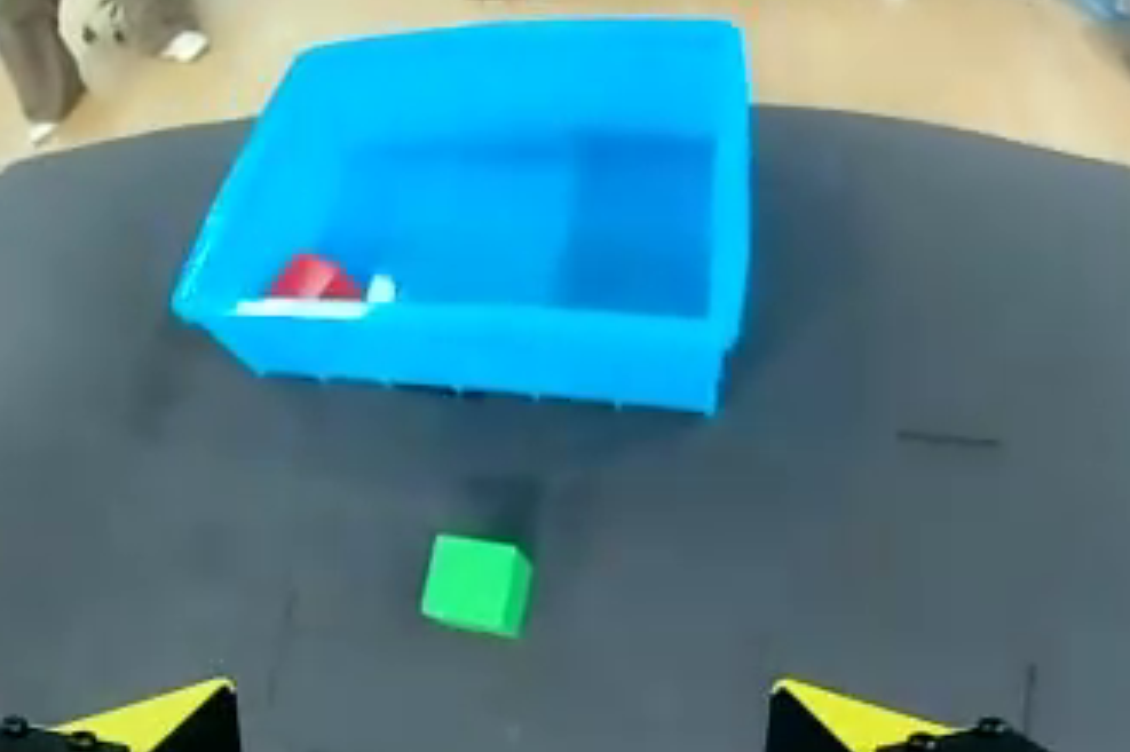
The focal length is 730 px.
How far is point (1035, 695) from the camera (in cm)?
21.4
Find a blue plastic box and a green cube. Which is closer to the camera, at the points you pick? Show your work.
Blue plastic box: at (540, 176), depth ~ 35.0 cm
Green cube: at (479, 578), depth ~ 25.2 cm
Depths: 25.2 < 35.0
Answer: green cube
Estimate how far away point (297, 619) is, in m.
0.29
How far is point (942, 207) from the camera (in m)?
0.30
